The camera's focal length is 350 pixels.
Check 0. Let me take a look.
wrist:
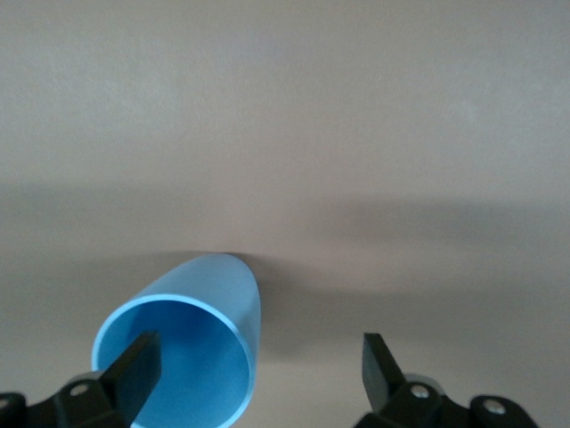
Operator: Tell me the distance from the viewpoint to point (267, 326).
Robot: Estimated at 269 mm.
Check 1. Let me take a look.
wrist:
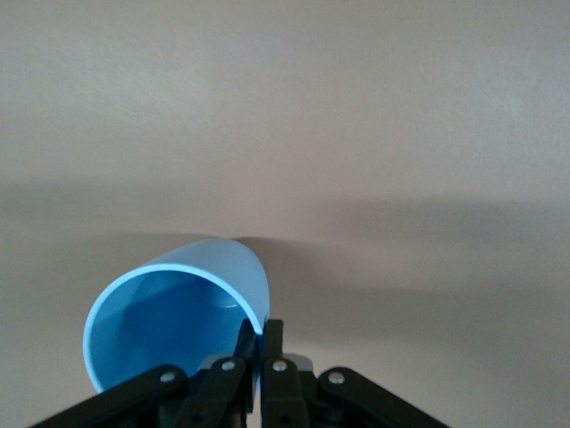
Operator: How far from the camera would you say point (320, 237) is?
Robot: Its depth is about 250 mm.
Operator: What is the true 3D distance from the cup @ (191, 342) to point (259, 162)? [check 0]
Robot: Somewhere around 132 mm.
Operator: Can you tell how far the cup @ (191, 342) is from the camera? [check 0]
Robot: It's roughly 234 mm from the lens.
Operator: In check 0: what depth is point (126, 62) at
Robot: It's 233 mm away.
